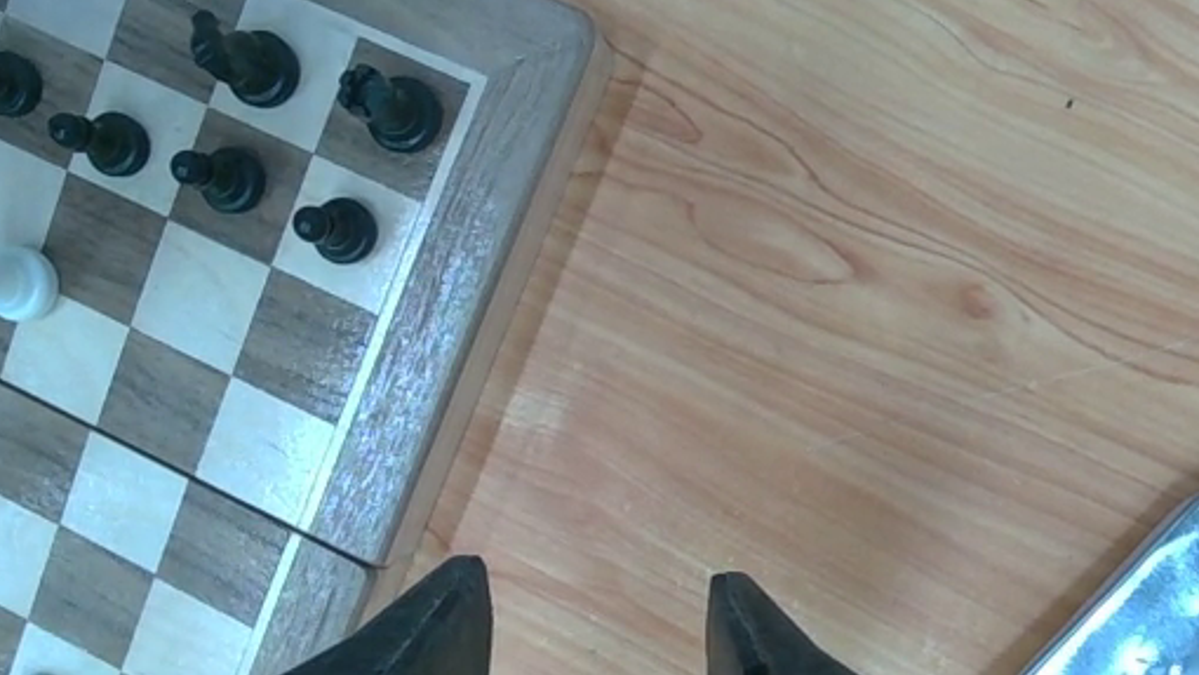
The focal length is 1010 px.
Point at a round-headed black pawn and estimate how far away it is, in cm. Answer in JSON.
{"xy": [224, 172], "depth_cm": 24.1}
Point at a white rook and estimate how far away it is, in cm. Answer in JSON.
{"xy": [10, 281], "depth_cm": 25.3}
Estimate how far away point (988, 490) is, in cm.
25.3
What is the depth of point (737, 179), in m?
0.26
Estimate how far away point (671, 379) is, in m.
0.26
